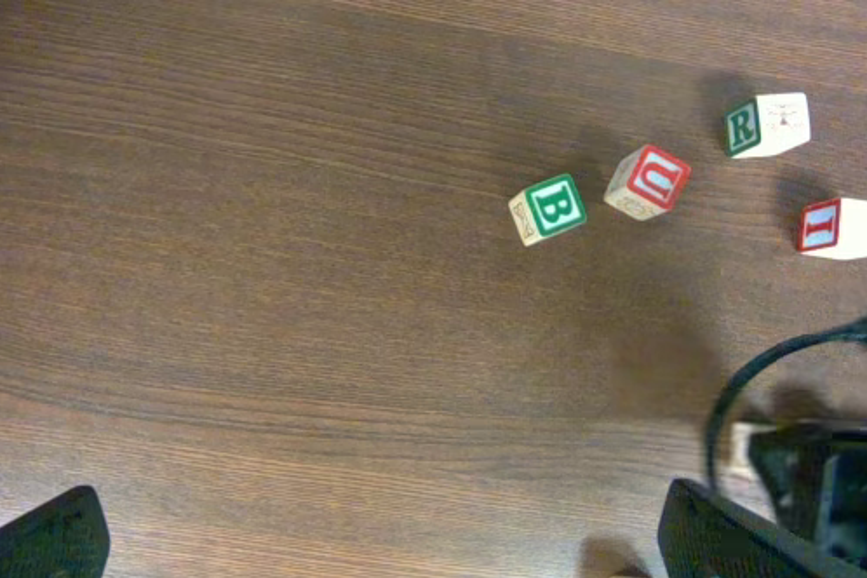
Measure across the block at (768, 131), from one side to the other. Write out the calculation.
Real size ≈ 3.5 cm
Edges: (765, 94), (770, 155)
Size in the image = √((770 − 765)² + (155 − 94)²) = 61 px
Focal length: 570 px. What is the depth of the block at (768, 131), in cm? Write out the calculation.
Depth = focal length × real size ÷ size in the image = 570 × 3.5 ÷ 61 = 32.7 cm
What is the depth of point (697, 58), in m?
0.36
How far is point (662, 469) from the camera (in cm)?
34.7
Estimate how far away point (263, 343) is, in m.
0.34
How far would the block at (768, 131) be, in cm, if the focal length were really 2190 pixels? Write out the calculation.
Depth = focal length × real size ÷ size in the image = 2190 × 3.5 ÷ 61 = 125.7 cm
